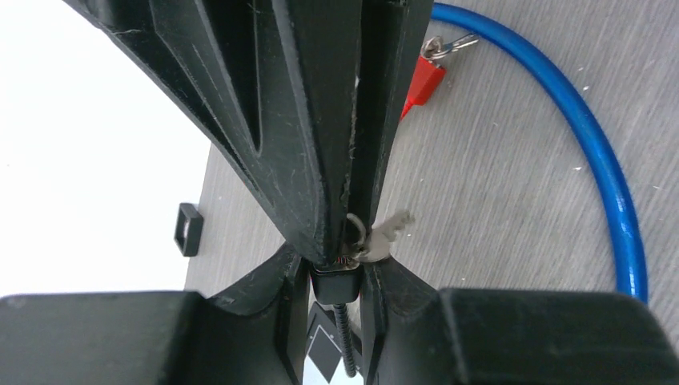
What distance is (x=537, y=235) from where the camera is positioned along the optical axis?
0.207m

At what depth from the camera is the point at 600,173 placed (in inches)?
7.02

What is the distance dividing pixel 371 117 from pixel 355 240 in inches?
1.58

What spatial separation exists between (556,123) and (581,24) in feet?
0.185

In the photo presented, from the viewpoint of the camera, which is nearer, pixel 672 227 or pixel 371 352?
pixel 371 352

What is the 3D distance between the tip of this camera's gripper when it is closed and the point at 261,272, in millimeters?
58

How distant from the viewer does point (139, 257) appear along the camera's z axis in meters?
0.581

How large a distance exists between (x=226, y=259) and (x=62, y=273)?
0.255 m

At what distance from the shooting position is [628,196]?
171 millimetres

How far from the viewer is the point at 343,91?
0.069 m

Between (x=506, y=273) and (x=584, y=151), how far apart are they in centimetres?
8.5

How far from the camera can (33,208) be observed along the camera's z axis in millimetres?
465

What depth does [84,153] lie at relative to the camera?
0.479 m

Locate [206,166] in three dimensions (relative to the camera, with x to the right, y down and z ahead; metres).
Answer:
(-0.220, -0.044, 0.569)

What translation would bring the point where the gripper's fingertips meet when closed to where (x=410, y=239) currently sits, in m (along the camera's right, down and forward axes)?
(0.059, 0.018, 0.123)

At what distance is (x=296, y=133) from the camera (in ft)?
0.248

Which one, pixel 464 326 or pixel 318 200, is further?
pixel 318 200

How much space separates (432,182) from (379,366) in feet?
0.654

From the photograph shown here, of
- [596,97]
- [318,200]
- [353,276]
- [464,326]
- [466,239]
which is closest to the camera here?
[464,326]

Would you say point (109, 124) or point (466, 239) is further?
point (109, 124)

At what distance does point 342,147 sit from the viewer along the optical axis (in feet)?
0.253

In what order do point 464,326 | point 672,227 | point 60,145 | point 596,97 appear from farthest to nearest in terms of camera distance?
point 60,145 > point 596,97 > point 672,227 > point 464,326

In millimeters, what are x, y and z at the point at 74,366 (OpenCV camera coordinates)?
(-23, 15, 30)

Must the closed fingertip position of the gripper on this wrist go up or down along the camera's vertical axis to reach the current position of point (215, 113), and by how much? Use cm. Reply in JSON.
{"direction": "up", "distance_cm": 3.9}

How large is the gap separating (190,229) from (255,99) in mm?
530

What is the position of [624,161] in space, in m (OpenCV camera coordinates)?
(0.149, -0.016, 0.179)

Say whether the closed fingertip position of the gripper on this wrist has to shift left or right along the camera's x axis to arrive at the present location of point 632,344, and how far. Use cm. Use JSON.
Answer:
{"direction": "right", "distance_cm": 3.0}
